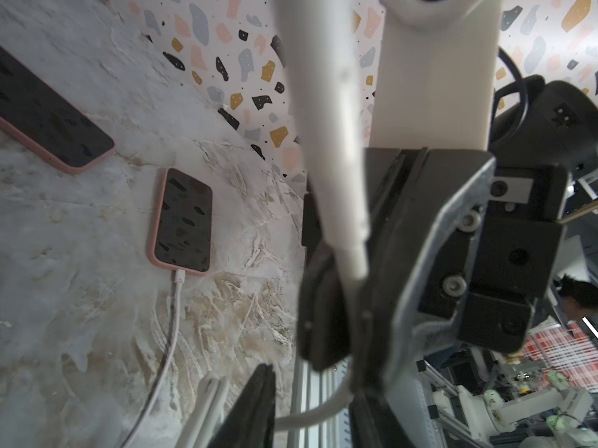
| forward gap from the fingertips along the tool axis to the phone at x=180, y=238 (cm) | 22.4 |
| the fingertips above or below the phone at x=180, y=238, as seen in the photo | below |
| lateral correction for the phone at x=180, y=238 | left |
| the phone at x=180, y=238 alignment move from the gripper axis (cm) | left 16.9 / down 6.4 |
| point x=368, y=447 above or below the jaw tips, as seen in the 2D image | below |
